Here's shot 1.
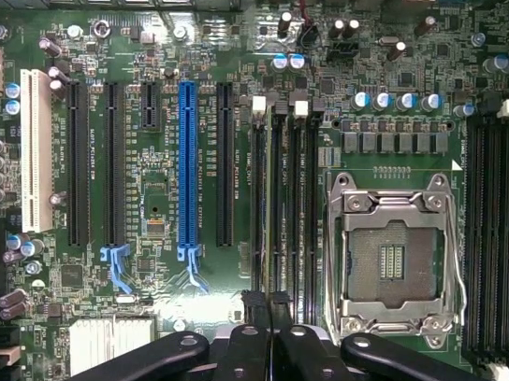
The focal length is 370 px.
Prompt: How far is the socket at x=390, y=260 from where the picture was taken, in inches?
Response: 8.4

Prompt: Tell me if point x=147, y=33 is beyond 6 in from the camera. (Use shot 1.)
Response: Yes.

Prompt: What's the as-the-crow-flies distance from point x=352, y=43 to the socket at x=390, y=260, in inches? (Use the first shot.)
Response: 4.9

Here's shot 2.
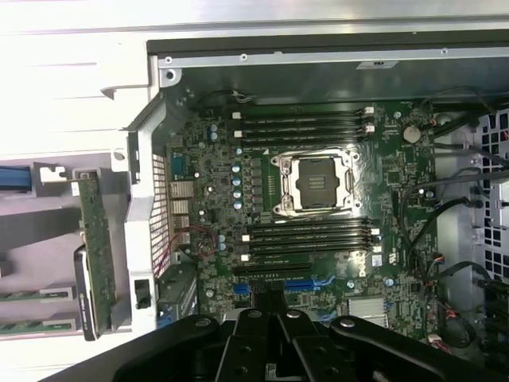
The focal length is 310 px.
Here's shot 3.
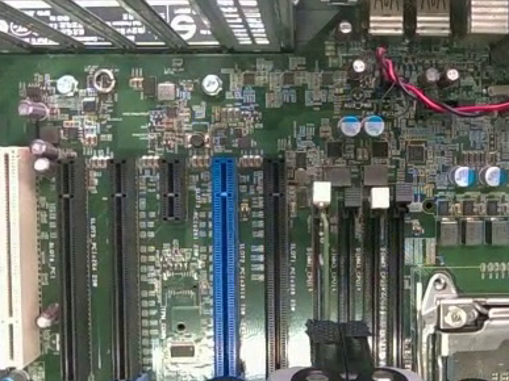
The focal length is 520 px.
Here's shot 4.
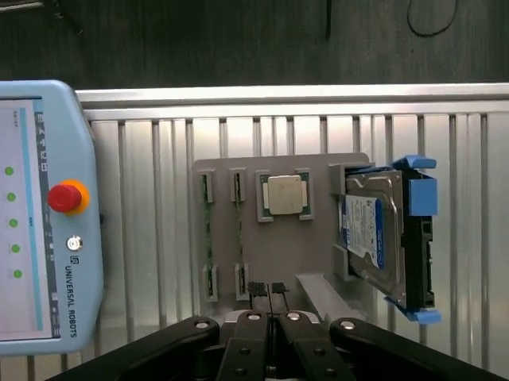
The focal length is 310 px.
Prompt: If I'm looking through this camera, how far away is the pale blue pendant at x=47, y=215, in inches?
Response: 13.1

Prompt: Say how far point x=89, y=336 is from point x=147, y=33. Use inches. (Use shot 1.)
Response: 6.8

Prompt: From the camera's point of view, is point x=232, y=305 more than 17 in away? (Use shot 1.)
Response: No.

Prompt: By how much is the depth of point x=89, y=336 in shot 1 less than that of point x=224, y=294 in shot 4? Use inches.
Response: 6.5

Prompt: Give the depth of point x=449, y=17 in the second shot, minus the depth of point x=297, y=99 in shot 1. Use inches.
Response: 6.5

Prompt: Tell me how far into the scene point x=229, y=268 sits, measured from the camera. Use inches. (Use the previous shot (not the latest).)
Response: 8.3

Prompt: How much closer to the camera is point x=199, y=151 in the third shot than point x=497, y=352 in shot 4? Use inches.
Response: 6.8

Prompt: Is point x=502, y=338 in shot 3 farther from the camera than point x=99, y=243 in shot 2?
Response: No.

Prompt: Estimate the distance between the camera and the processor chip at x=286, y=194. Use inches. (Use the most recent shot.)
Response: 13.9

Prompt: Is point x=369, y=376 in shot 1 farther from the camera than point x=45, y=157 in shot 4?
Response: No.

